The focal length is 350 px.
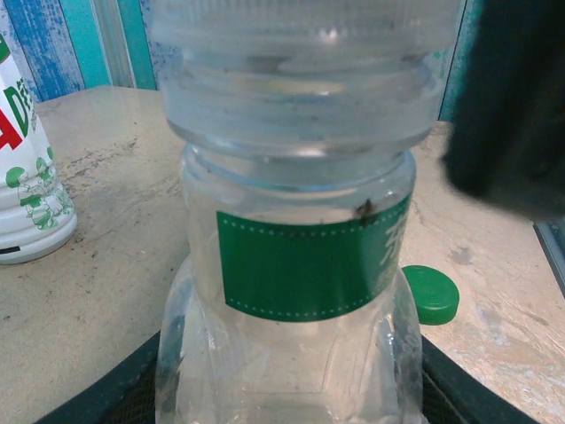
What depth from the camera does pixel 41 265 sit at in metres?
0.24

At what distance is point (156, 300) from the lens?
8.33 inches

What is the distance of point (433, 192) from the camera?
327 millimetres

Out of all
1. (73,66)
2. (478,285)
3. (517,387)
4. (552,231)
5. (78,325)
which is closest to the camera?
(517,387)

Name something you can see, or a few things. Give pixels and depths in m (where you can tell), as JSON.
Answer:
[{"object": "clear green-labelled bottle", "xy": [302, 275]}, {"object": "dark green cap", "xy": [429, 294], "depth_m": 0.201}]

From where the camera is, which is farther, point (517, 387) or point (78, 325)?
point (78, 325)

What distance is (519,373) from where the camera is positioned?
0.17m

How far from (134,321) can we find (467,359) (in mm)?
183

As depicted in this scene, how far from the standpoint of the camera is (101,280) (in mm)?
226

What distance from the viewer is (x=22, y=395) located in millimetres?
161

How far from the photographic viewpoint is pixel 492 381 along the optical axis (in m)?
0.17

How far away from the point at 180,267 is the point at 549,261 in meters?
0.27

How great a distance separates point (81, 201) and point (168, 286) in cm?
15.2

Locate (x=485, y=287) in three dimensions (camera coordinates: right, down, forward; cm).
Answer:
(13.1, 4.9, 22.1)

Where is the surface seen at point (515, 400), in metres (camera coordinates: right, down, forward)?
(0.109, 0.088, 0.159)

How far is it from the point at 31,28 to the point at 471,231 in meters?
0.71

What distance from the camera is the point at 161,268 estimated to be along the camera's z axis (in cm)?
23.6

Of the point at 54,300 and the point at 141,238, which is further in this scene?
the point at 141,238
